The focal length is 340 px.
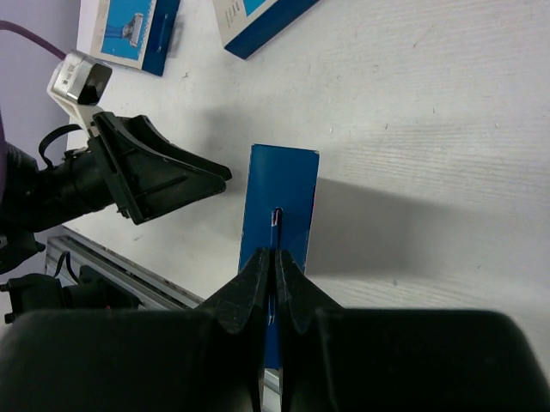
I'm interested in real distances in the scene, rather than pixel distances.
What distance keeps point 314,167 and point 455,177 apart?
152 millimetres

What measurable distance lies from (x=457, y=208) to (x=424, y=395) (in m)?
0.257

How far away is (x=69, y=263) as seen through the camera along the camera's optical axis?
67.1cm

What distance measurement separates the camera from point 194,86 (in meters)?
0.454

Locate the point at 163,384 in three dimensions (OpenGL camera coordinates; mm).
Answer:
(-10, -16, -29)

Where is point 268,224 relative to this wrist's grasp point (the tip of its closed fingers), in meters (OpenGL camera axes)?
(0.001, 0.010, -0.008)

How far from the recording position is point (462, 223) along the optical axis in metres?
0.249

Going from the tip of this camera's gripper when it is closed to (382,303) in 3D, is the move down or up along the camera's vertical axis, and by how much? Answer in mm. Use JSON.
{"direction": "down", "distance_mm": 65}

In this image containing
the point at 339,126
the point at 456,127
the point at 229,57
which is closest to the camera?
the point at 456,127

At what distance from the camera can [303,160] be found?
15.8 cm

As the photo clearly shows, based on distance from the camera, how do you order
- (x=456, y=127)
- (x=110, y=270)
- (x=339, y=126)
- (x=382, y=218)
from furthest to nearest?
1. (x=110, y=270)
2. (x=339, y=126)
3. (x=382, y=218)
4. (x=456, y=127)

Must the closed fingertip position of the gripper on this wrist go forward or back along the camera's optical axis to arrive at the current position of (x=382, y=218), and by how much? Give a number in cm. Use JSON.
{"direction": "forward", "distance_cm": 13.9}

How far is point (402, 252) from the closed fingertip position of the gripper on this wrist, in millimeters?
169

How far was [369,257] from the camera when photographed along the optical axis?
0.966ft

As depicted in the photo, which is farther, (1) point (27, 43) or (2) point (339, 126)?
(1) point (27, 43)

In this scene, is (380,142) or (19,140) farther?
(19,140)

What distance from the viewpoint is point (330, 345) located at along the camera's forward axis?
0.102 ft

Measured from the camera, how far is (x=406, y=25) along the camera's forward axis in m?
0.279

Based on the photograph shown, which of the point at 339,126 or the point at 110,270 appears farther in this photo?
the point at 110,270

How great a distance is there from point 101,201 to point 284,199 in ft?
0.805

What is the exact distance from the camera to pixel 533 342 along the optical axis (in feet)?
0.726

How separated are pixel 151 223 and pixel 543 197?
18.27 inches

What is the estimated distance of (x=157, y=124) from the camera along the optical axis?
508 mm

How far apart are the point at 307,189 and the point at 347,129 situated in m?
0.174

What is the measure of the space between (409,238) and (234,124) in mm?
239

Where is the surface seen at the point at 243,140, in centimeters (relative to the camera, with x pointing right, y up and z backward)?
(-3.4, 7.5, -39.4)

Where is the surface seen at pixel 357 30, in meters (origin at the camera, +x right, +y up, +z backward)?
(0.077, 0.159, -0.306)
